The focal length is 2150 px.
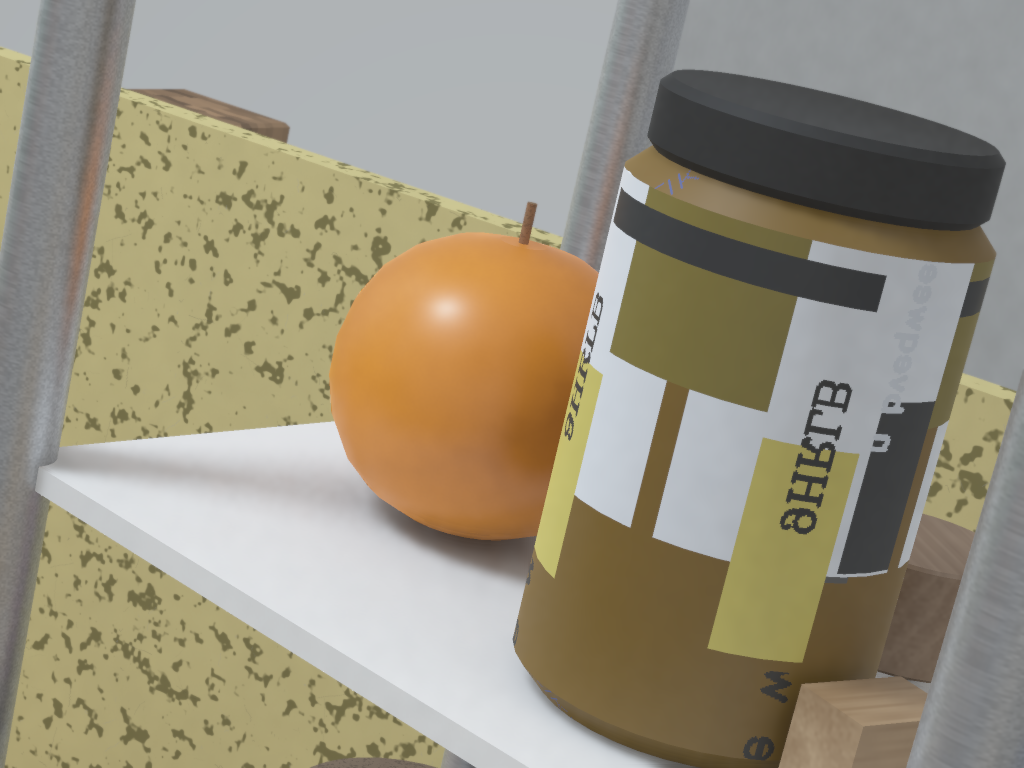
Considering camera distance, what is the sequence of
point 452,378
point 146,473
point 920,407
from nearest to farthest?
point 920,407, point 452,378, point 146,473

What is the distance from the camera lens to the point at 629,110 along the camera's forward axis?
0.642 metres

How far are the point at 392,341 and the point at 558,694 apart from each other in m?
0.106

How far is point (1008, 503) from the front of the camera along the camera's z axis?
333 millimetres

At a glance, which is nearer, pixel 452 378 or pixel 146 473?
pixel 452 378

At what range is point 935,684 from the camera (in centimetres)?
34.6

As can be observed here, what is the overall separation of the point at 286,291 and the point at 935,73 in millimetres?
3534

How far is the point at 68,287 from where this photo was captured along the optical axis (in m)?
0.505

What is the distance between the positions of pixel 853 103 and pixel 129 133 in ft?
2.030

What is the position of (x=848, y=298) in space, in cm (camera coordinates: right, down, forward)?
(6.3, -1.6, 40.2)

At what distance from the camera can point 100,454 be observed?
0.535m

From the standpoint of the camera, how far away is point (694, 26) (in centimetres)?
523.4

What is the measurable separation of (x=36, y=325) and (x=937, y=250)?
0.216 metres

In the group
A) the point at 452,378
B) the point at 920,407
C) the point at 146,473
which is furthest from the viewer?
the point at 146,473

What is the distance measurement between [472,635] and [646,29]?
0.232 metres

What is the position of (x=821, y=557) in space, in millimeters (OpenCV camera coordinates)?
(60, 34, 418)

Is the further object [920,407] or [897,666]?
[897,666]

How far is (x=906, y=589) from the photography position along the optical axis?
1.645 feet

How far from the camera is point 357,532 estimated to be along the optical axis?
52.1 centimetres

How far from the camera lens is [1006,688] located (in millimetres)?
336

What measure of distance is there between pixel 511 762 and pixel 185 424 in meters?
0.620

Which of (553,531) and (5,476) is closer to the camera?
(553,531)

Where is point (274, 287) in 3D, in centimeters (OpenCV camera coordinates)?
(-10.8, -4.4, 98.1)
